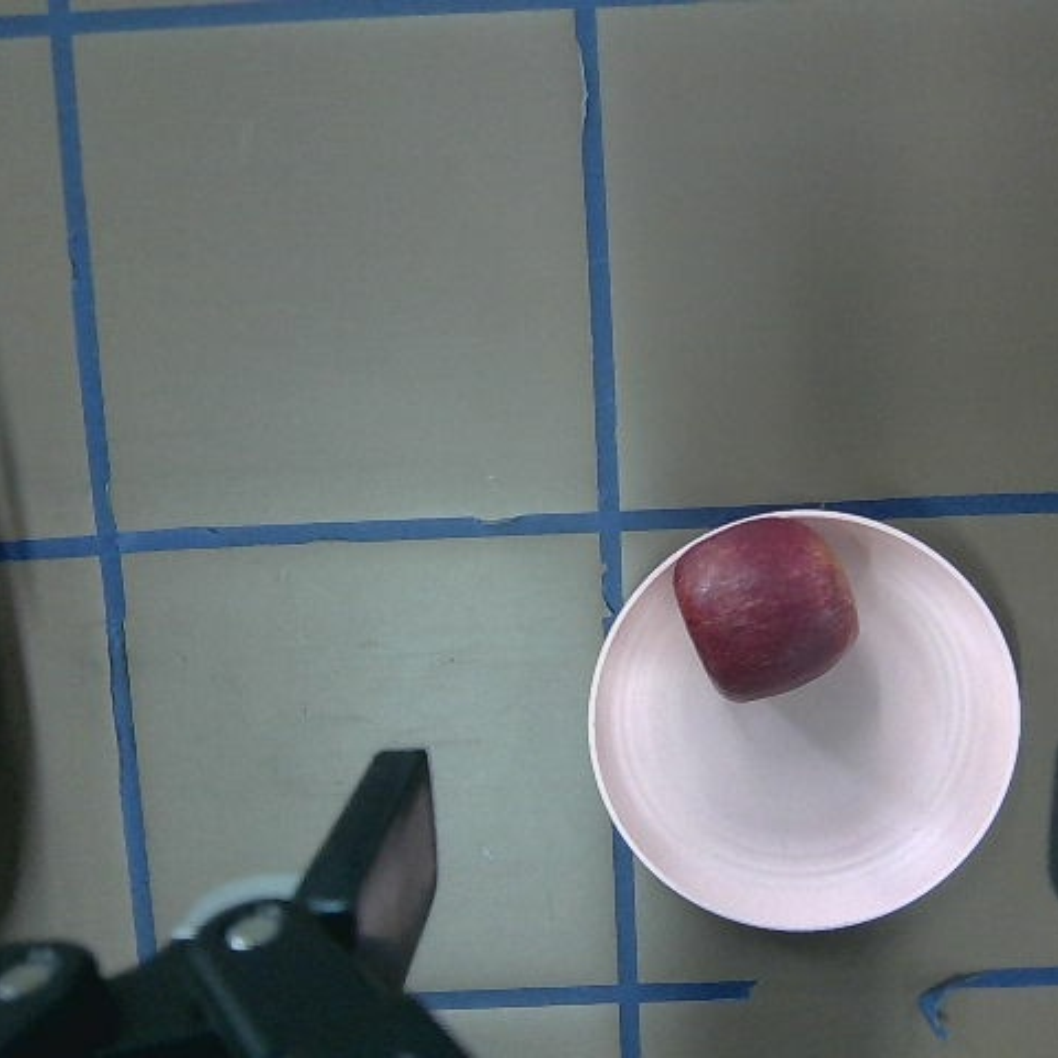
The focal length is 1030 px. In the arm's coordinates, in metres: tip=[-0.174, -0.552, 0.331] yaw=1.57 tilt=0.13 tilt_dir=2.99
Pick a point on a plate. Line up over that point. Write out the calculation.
Plate: pixel (807, 810)
Where the gripper would land: (696, 565)
Offset right in the image ≈ 0.054 m
Offset up in the image ≈ -0.128 m
Image right, in the arm's axes = (cos(yaw), sin(yaw)) = (cos(1.57), sin(1.57)) = (0.001, 1.000)
Image up, in the arm's axes = (-sin(yaw), cos(yaw)) = (-1.000, 0.001)
Move = offset right * image right + offset up * image up = 0.054 * (0.001, 1.000) + (-0.128) * (-1.000, 0.001) = (0.128, 0.054) m
New position = tip + move = (-0.174, -0.552) + (0.128, 0.054) = (-0.046, -0.498) m
Length of the move = sqrt(0.128^2 + 0.054^2) = 0.139 m
Lined up to begin with (within 0.02 m)? 0.139 >= 0.02, so no
